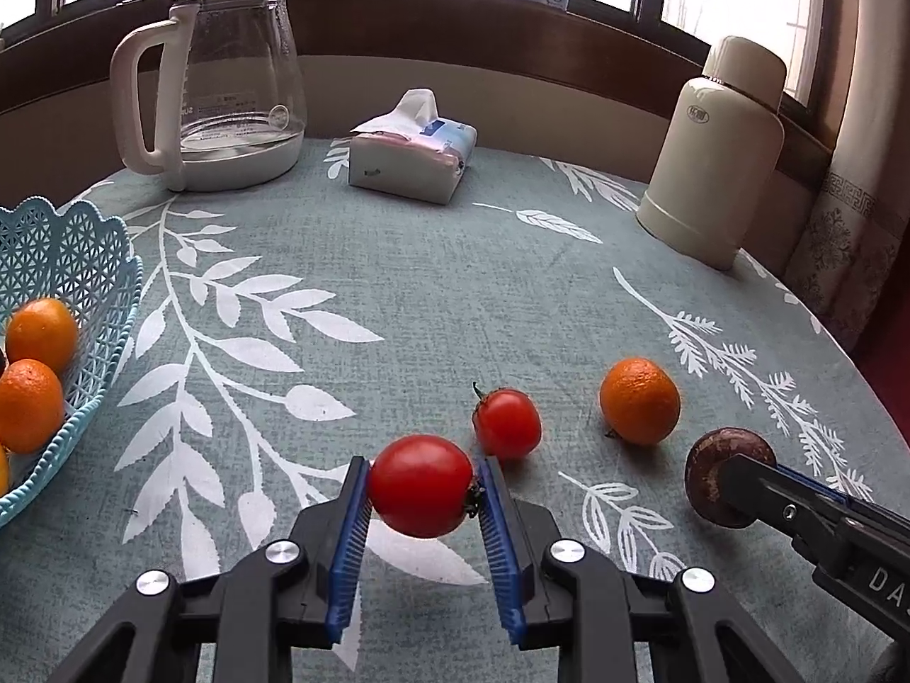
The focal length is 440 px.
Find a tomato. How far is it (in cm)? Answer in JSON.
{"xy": [419, 480], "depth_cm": 10.9}
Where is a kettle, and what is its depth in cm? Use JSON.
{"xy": [231, 116], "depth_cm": 32.0}
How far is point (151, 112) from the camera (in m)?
0.448
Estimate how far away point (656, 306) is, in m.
0.274
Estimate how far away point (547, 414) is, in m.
0.194
